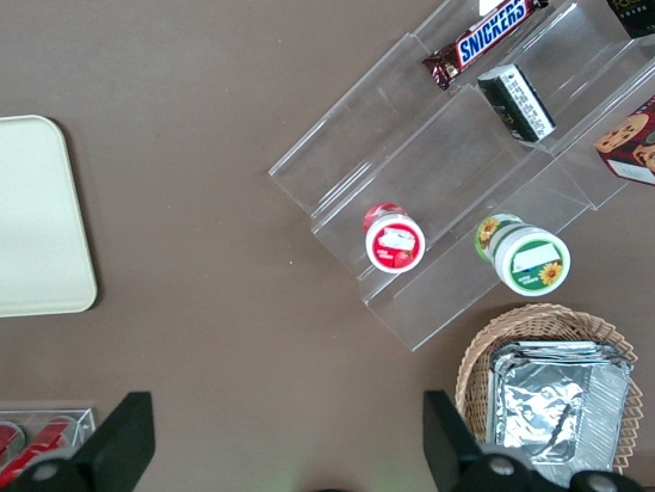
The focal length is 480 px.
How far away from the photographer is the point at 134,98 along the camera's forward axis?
551 millimetres

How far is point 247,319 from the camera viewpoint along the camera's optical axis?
2.076 feet

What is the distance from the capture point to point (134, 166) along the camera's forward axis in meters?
0.575

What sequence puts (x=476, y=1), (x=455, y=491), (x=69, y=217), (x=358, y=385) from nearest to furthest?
(x=455, y=491) < (x=476, y=1) < (x=69, y=217) < (x=358, y=385)

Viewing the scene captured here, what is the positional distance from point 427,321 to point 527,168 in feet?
0.699

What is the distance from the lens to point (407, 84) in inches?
21.41

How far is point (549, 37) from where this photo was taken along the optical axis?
1.714ft

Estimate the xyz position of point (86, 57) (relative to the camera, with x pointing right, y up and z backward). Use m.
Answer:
(-0.278, 0.217, -0.539)

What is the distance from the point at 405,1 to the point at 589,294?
42.8 cm

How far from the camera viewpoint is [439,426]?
4.80 inches

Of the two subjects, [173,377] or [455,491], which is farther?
[173,377]

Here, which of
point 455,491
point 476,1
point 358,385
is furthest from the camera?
point 358,385

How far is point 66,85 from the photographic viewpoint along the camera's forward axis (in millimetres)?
547

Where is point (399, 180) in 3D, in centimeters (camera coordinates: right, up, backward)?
(8.7, 7.9, -57.4)

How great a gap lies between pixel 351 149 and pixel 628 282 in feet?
1.283

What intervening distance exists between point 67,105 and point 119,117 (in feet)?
0.202

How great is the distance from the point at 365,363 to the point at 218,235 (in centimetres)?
26.2

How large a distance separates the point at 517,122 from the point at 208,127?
0.341 meters

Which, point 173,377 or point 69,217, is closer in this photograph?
point 69,217

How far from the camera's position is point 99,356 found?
65.4 centimetres

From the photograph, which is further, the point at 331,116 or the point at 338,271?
the point at 338,271

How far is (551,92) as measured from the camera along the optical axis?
0.545 meters

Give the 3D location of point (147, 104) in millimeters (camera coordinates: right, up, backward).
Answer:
(-212, 167, -552)
